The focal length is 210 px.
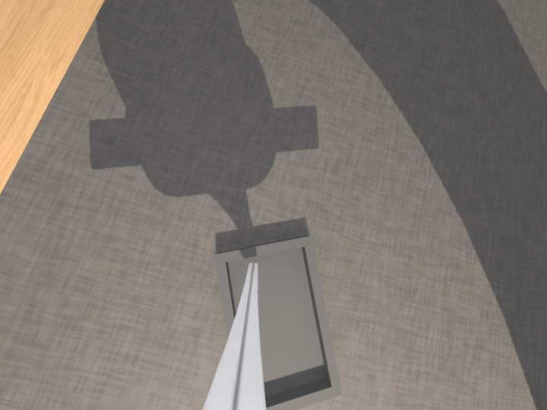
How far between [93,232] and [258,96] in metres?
0.15

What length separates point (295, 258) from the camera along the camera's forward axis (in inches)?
5.90

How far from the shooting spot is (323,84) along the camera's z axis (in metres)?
0.17

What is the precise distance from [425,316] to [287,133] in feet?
0.57

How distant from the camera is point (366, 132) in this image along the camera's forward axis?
0.573 ft

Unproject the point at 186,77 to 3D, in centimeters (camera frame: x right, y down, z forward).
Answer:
(-6.5, -9.4, 15.9)

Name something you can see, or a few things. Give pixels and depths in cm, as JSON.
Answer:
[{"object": "tray", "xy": [285, 320], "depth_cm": 14.3}]

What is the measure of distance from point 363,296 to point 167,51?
0.23 m

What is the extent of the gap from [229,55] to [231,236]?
0.456ft

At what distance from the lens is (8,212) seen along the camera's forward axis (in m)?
0.13

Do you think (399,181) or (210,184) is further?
(399,181)

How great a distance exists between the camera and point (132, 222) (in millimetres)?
140

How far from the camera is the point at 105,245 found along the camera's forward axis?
136 millimetres

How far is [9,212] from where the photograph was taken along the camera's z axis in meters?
0.13

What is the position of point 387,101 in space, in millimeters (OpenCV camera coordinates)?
(96, -88, 182)

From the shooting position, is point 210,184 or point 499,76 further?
point 499,76

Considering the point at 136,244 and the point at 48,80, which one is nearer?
the point at 136,244

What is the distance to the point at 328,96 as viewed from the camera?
174 mm
